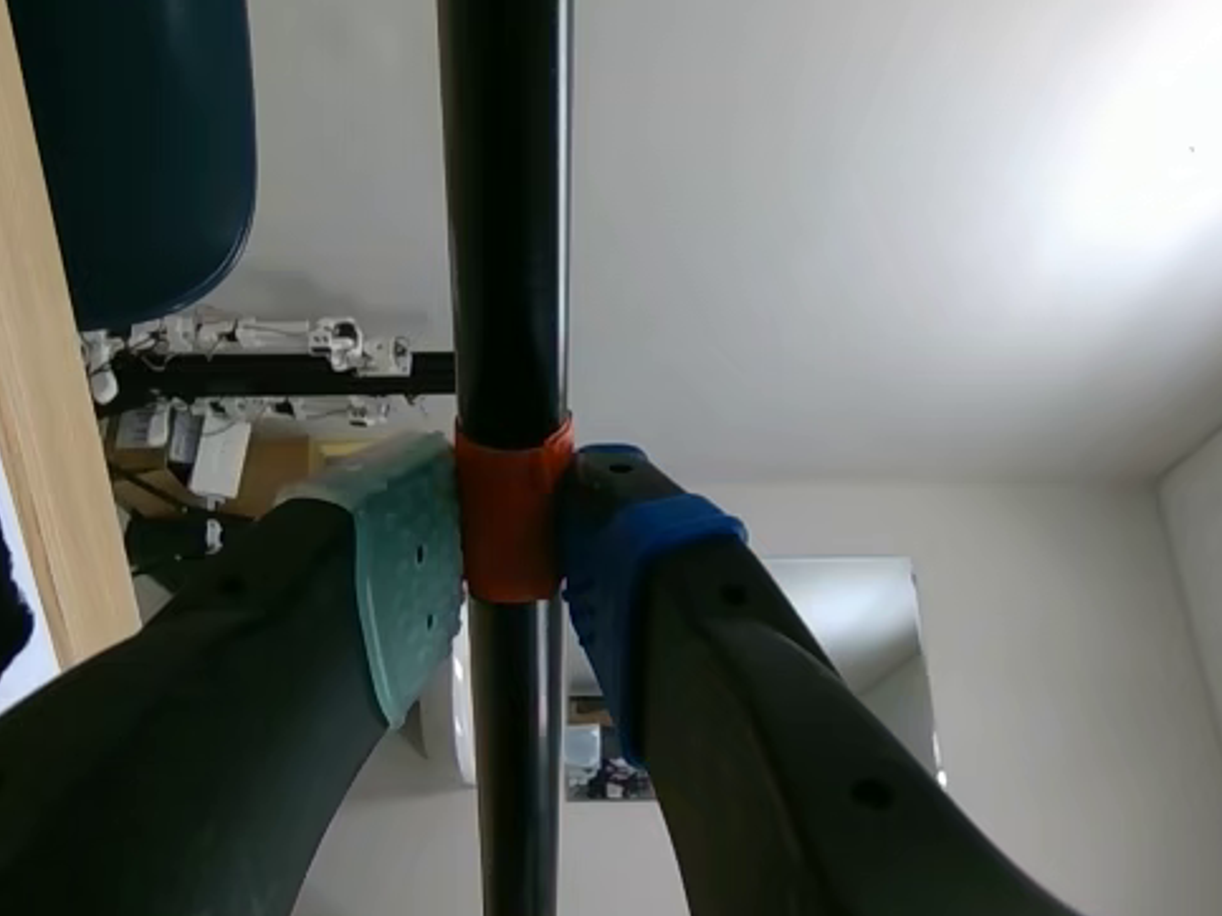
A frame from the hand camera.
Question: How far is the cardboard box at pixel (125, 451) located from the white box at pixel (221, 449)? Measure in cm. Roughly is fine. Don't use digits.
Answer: Twenty-five centimetres

